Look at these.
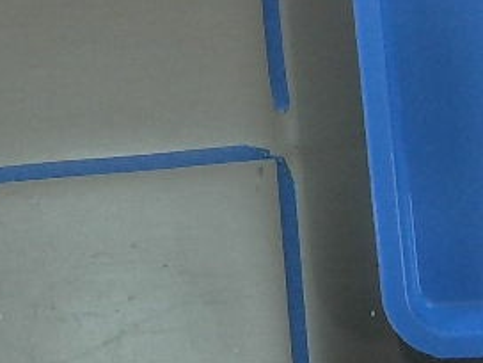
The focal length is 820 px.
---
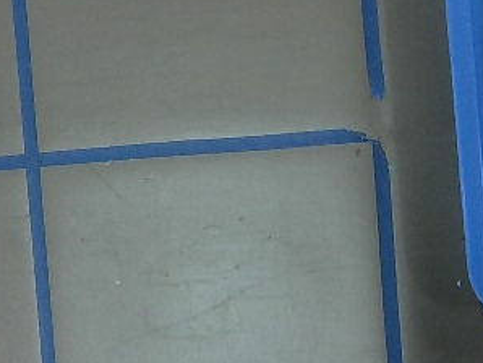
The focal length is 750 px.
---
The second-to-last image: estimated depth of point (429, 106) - 49.5 cm
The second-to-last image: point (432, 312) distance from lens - 49.2 cm
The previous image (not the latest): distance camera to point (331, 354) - 50.7 cm
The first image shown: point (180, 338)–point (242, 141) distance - 12.8 cm
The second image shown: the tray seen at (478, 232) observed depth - 45.6 cm
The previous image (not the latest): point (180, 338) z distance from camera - 51.1 cm
